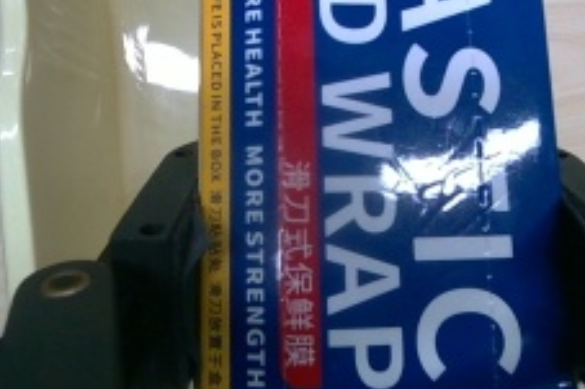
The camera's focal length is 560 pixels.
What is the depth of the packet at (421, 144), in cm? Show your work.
True size ≈ 5.5 cm
Endpoints: (202, 144), (555, 144)
Size in pixels = 555 - 202 = 353 px
Depth = focal length × true size / size in pixels = 560 × 5.5 / 353 = 8.7 cm
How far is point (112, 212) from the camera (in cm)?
30.5
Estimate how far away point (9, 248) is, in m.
0.19
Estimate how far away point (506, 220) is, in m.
0.09
